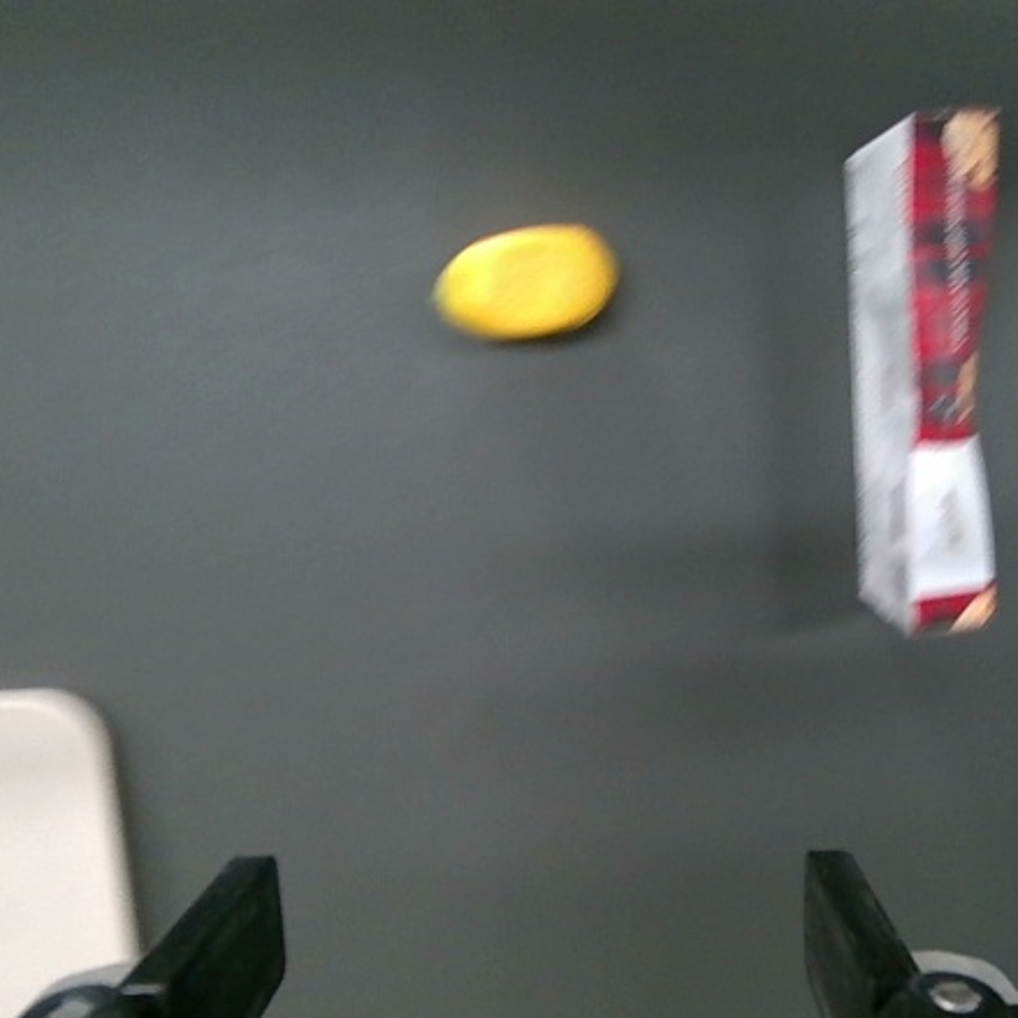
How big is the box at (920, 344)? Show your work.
Actual span ≈ 22.1 cm
Endpoints: (920, 114), (920, 631)
Span in pixels = 631 − 114 = 517 px
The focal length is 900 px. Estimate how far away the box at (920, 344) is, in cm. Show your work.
Depth = focal length × actual span ÷ span in pixels = 900 × 22.1 ÷ 517 = 38.5 cm
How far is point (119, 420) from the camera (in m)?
0.441
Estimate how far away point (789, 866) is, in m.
0.511
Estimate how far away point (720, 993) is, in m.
0.526
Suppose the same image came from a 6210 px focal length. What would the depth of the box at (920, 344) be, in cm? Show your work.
Depth = focal length × actual span ÷ span in pixels = 6210 × 22.1 ÷ 517 = 265.5 cm
